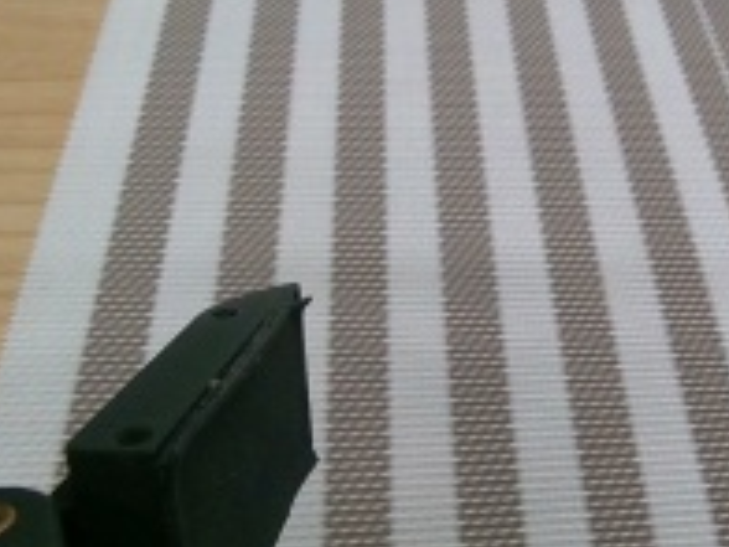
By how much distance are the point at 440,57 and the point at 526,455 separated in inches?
4.43

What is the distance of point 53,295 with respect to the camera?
172 millimetres

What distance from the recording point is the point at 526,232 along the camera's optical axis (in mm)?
175

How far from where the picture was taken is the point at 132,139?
197mm

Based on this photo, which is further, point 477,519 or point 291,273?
point 291,273

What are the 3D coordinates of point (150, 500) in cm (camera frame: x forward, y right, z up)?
(6.9, -1.7, -1.8)

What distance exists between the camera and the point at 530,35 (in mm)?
216

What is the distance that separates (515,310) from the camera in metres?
0.163

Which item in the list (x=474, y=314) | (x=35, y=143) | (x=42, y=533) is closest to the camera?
(x=42, y=533)

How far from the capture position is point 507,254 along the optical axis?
171 millimetres

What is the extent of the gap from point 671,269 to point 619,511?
57 millimetres

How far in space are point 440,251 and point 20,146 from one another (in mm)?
97

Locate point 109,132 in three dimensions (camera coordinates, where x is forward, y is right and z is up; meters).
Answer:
(0.199, -0.056, 0.032)

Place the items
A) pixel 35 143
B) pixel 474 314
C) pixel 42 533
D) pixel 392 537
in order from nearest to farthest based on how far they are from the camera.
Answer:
pixel 42 533, pixel 392 537, pixel 474 314, pixel 35 143

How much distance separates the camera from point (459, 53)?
0.212 metres

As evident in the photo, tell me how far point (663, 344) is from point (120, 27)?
157 mm

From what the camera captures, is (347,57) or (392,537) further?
(347,57)

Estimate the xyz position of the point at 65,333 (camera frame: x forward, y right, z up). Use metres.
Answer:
(0.166, -0.055, -0.011)

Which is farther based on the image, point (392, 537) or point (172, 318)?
point (172, 318)

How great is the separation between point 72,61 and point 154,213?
0.056 m

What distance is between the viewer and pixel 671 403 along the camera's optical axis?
5.82 inches

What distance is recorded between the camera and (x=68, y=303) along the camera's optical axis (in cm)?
17.0

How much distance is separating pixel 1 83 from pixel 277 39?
6.4 cm
